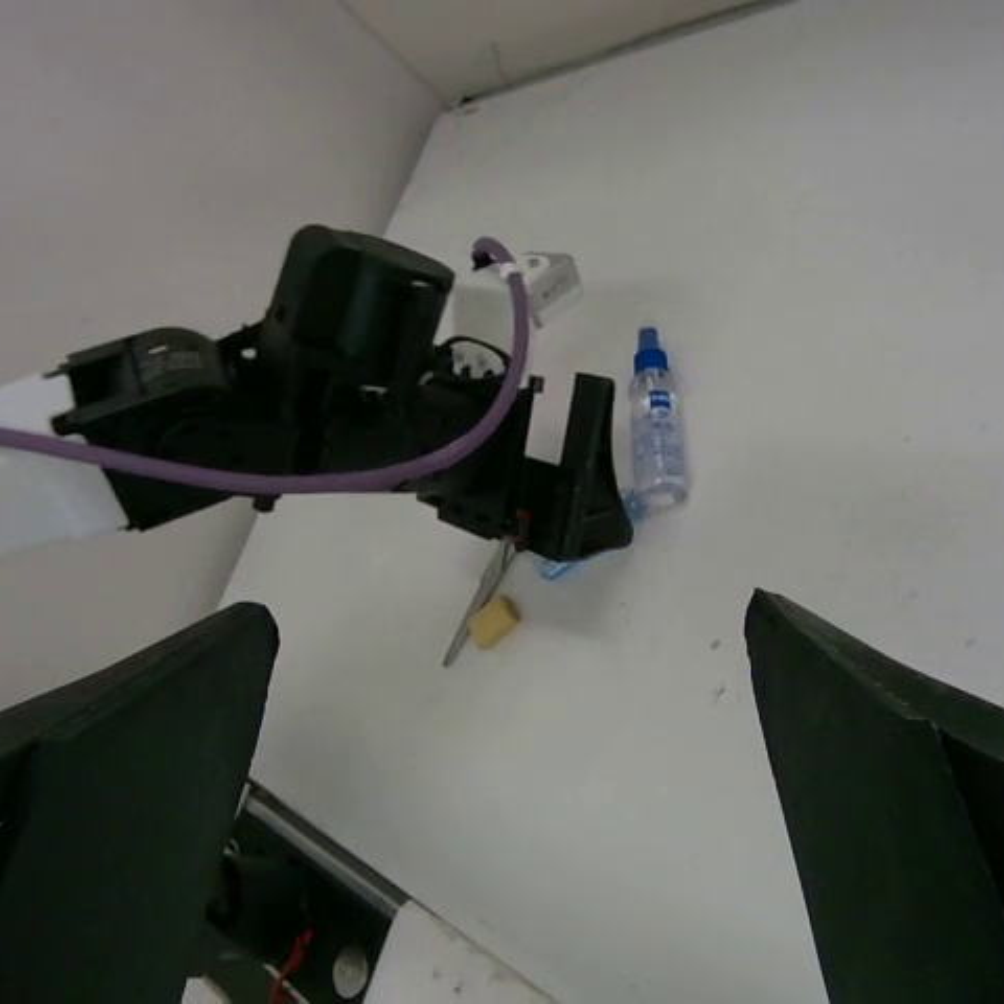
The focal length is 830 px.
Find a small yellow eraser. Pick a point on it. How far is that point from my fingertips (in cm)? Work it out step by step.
Where the fingertips would meet: pixel (508, 614), depth ≈ 14.9 cm
Small yellow eraser: pixel (494, 622), depth ≈ 55.0 cm
Forward = object depth - fingertip depth = 55.0 - 14.9 = 40.1 cm
Right of the fingertips ≈ -2.3 cm
Down from the fingertips ≈ 5.7 cm
Distance = √(forward² + right² + down²) = √(40.1² + (-2.3)² + 5.7²) = 40.6 cm
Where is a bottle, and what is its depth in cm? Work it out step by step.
Position in the image: (655, 419)
Edge pixels: (630, 421), (680, 417)
Size in pixels = √((680 - 630)² + (421 - 417)²) = 50 px
True size ≈ 3.1 cm
Distance = focal length × true size / size in pixels = 830 × 3.1 / 50 = 51.5 cm
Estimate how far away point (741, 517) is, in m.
0.476
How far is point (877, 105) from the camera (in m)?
0.530
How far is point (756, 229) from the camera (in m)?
0.554
